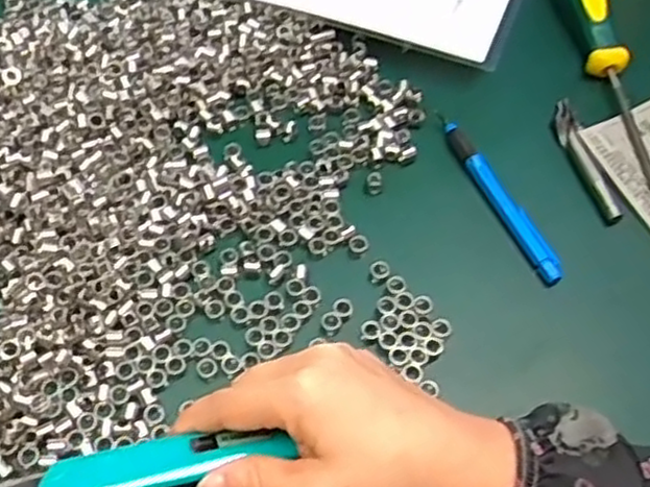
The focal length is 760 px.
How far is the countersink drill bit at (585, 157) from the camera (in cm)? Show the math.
Edges: (555, 105), (613, 224)
Actual span ≈ 7.8 cm
Span in the image = √((613 − 555)² + (224 − 105)²) = 132 px
Distance = focal length × actual span ÷ span in the image = 760 × 7.8 ÷ 132 = 44.9 cm
